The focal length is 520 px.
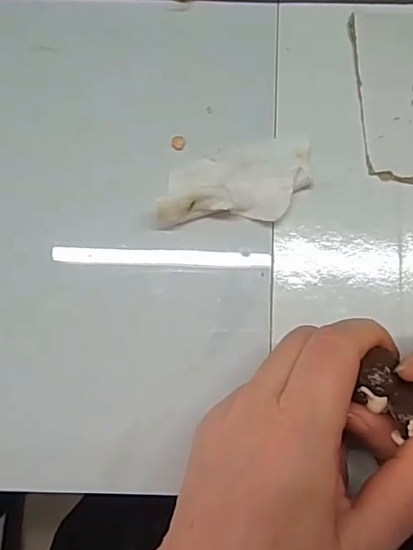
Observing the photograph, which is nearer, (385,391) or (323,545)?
(323,545)

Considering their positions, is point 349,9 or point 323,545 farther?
point 349,9

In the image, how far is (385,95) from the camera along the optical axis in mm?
259

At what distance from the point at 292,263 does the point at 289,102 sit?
3.36 inches

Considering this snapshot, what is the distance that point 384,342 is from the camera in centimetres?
20.3

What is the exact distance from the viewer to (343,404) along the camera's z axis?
0.182 m

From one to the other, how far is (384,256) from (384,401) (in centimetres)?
8.3

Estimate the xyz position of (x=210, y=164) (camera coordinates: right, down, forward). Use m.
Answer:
(0.002, -0.056, 0.258)

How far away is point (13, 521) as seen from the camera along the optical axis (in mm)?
880

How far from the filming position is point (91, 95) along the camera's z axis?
311mm

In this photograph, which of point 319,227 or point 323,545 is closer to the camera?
point 323,545

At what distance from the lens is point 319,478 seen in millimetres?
172

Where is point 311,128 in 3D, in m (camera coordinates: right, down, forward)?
(0.054, -0.075, 0.260)

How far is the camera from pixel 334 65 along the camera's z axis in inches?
10.39

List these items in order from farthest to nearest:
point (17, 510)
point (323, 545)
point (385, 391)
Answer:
point (17, 510)
point (385, 391)
point (323, 545)

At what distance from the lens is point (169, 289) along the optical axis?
25.4cm

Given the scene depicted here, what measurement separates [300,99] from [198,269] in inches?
4.10

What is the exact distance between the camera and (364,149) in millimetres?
256

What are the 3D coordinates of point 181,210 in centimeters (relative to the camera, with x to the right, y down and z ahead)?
(-1.1, -3.1, 24.3)

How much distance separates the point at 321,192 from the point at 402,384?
10.7 cm

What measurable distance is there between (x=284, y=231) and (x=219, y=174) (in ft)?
0.141

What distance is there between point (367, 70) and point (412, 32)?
0.107 feet

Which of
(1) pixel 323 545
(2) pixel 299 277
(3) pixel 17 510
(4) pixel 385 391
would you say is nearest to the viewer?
(1) pixel 323 545
